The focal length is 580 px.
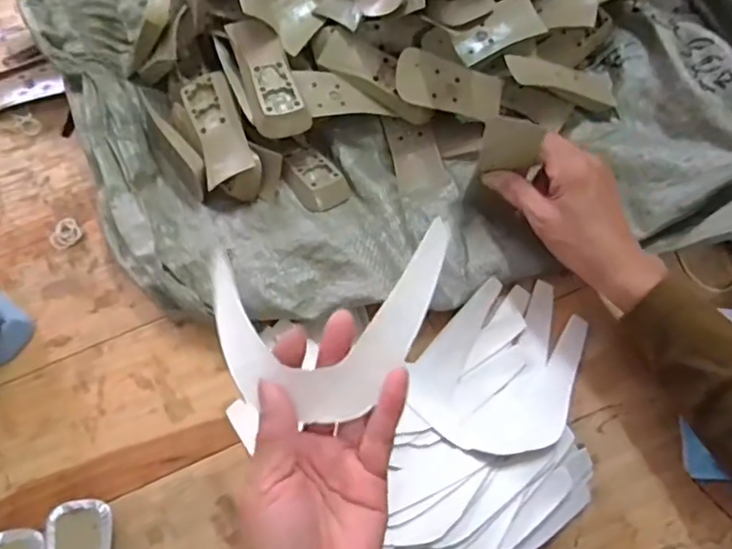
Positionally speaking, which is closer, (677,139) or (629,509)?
(629,509)

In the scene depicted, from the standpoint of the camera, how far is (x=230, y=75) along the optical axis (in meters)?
0.48

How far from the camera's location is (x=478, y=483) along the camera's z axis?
409 millimetres

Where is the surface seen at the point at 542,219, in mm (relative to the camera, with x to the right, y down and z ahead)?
(131, -41, 429)

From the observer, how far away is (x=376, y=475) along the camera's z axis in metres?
0.30

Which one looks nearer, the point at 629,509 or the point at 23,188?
the point at 629,509

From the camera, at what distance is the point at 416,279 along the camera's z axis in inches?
12.51

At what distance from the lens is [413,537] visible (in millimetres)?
379

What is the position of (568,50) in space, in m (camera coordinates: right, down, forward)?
(0.191, -0.211, 0.543)

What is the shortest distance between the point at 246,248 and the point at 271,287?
0.04 m

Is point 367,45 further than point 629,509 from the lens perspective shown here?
Yes

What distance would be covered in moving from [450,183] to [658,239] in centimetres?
18.4

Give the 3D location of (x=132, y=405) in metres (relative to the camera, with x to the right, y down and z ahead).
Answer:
(-0.184, 0.104, 0.455)

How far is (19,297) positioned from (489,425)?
1.307 ft

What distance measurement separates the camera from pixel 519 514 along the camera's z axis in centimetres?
39.6

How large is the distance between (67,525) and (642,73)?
1.957ft

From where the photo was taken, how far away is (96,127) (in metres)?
0.47

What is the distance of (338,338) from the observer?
308 mm

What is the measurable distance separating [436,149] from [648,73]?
20.3cm

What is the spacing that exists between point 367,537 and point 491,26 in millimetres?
428

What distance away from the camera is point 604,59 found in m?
0.54
